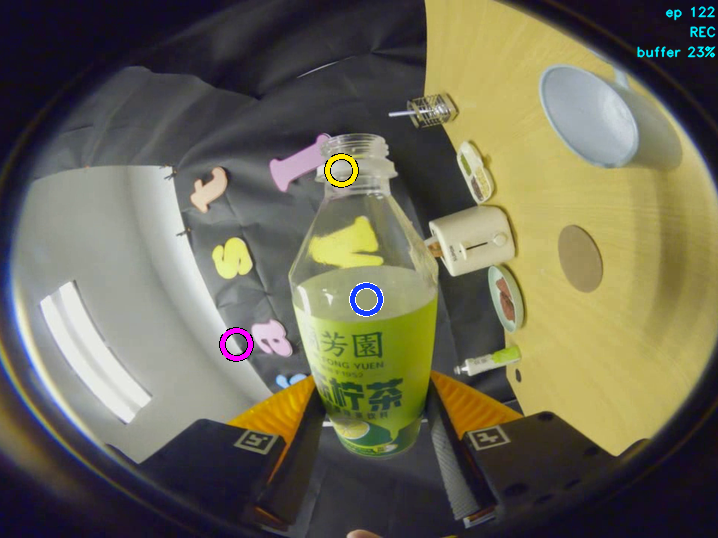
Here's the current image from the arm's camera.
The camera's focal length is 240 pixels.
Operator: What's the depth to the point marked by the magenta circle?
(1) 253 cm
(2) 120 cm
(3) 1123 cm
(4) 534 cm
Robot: 2
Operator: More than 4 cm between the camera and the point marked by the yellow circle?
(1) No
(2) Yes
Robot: 2
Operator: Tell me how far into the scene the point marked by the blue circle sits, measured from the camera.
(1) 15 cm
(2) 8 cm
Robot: 2
